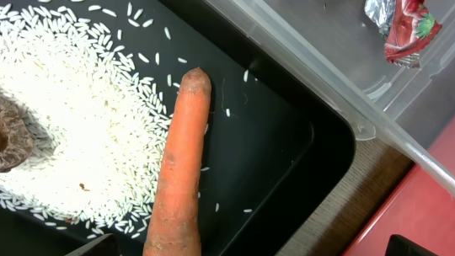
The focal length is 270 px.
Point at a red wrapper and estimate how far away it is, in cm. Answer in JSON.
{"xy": [416, 28], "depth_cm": 15.7}
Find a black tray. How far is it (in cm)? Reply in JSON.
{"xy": [280, 148], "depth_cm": 19.7}
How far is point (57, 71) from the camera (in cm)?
15.5
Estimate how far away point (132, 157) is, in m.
0.179
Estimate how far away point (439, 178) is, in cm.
10.1
